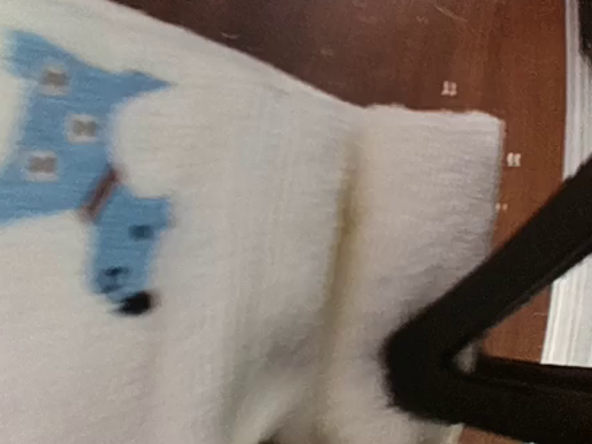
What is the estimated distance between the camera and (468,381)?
3.16 inches

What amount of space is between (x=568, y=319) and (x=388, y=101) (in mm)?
184

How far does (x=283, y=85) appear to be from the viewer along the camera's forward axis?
104 millimetres

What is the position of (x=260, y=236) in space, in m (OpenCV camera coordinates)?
(-0.007, 0.003, 0.089)

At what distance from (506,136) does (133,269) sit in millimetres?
160

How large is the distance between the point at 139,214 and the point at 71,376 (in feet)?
0.097

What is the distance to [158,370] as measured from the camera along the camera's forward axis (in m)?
0.076

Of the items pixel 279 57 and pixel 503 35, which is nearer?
pixel 279 57

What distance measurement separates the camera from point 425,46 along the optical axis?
140 millimetres

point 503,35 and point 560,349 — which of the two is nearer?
point 503,35

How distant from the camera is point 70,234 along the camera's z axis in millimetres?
67

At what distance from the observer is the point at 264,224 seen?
8.9cm

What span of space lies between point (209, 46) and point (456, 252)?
7.2 cm

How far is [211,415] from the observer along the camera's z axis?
0.080m

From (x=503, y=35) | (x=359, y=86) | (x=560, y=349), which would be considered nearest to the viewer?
(x=359, y=86)

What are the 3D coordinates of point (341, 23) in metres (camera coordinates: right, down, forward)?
(0.011, -0.055, 0.116)

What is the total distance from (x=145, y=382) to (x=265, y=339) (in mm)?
26

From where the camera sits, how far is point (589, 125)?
10.14 inches

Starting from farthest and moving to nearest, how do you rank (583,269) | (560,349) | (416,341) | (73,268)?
1. (583,269)
2. (560,349)
3. (416,341)
4. (73,268)

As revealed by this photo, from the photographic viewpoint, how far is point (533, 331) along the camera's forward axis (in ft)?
0.624

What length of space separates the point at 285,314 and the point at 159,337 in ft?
0.090

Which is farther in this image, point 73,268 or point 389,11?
point 389,11

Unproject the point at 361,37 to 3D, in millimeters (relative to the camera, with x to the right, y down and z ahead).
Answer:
(18, -53, 121)
